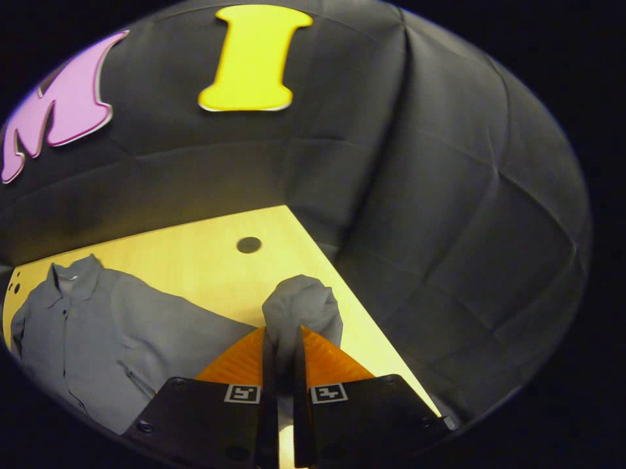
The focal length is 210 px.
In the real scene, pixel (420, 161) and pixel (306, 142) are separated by 10.1 in, point to point.
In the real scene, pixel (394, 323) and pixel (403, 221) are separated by 14.3 in, point to point.
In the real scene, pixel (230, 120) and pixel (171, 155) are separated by 4.4 in, point to point.
